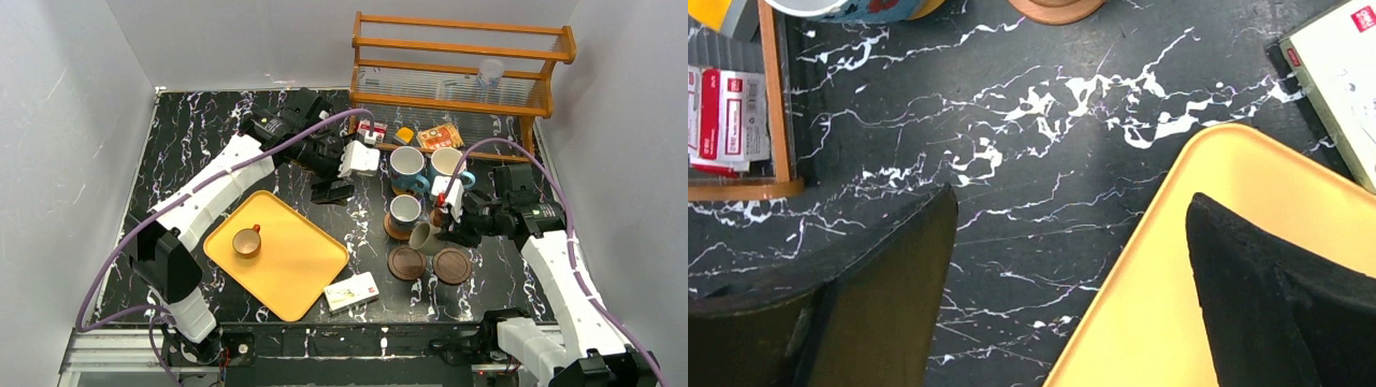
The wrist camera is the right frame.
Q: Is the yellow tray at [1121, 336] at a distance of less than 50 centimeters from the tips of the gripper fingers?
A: yep
